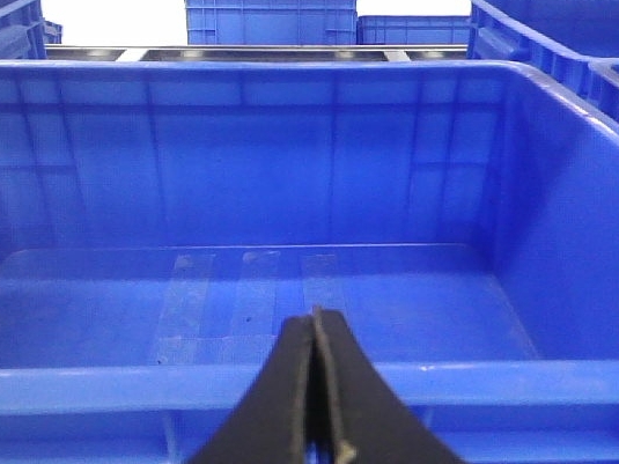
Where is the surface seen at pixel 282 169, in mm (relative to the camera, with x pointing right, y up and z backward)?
(-21, 50, -454)

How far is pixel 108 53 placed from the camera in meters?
1.060

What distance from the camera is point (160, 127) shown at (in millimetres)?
430

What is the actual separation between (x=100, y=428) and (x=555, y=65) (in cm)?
44.5

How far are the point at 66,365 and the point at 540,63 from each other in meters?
0.447

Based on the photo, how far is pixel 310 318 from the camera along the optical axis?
111 millimetres

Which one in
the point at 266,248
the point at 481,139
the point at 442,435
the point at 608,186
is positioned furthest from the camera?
the point at 266,248

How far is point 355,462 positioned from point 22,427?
13.8 cm

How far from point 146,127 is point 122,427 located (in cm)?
29.9

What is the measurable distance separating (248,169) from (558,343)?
9.92 inches

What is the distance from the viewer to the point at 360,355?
3.77 inches

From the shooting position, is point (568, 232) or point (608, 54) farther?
point (608, 54)

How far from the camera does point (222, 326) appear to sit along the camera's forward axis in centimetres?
40.5

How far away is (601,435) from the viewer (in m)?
0.183

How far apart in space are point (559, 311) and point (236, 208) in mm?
250

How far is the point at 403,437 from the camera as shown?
0.073 metres

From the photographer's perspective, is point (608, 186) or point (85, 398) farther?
point (608, 186)

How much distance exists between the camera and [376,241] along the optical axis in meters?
0.495

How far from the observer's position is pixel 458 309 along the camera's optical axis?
1.412 feet

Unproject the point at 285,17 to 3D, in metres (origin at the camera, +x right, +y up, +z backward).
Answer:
(-0.063, 0.555, -1.453)

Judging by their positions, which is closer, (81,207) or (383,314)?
(383,314)

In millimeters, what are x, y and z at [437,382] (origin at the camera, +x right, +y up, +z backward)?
(36, -42, -164)

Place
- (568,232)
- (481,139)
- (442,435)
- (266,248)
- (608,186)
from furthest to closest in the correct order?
(266,248) > (481,139) > (568,232) > (608,186) > (442,435)
